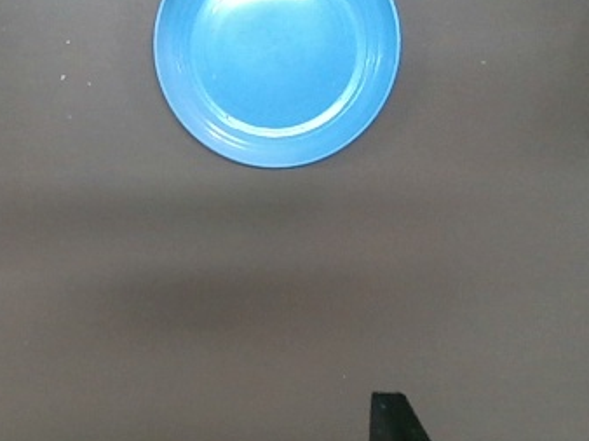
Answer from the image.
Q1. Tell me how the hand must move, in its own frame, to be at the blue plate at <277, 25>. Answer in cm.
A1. right 6.0, then up 13.1, then forward 41.0

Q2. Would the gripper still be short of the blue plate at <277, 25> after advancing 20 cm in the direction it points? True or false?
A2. True.

